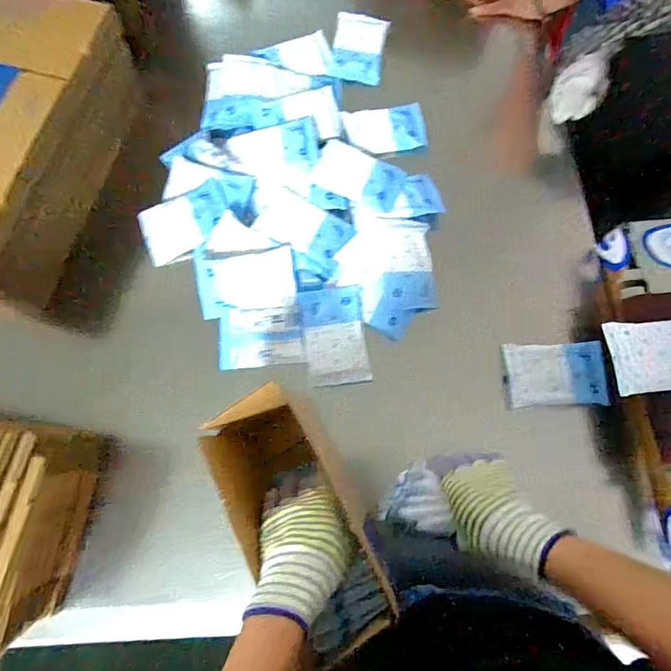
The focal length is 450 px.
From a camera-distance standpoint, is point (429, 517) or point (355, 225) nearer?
point (429, 517)

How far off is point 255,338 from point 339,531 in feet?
1.012

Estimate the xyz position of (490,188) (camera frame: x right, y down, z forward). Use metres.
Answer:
(0.330, -0.311, 0.961)

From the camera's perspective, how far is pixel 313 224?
0.674 meters

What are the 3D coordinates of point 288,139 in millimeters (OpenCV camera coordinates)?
(-72, -305, 705)

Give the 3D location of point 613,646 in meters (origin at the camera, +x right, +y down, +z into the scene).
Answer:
(0.216, 0.242, 0.352)

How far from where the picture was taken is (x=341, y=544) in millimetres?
413

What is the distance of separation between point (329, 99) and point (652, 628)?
2.534 feet

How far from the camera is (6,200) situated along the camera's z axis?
1.848 feet

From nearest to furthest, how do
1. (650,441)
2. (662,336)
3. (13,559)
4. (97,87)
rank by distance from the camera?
(13,559), (662,336), (650,441), (97,87)

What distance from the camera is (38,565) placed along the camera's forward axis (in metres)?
0.503

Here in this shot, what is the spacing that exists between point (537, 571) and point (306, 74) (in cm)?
80.5

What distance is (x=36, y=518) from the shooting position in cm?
48.5

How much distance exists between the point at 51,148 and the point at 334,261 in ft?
1.372

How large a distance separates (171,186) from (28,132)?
0.191 m

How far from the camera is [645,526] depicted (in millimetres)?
601

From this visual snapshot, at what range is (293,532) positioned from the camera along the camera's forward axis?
421 millimetres

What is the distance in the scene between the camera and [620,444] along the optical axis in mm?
634

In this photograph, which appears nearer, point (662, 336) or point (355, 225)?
point (662, 336)

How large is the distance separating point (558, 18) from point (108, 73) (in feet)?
2.520

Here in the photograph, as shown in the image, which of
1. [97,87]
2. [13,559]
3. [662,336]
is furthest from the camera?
[97,87]

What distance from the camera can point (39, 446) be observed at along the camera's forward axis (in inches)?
18.79

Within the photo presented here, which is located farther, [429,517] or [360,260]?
[360,260]
